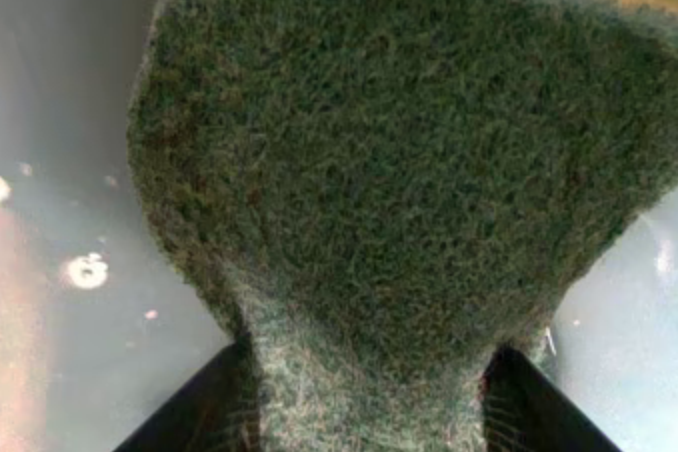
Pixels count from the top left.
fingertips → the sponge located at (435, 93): 4.7 cm
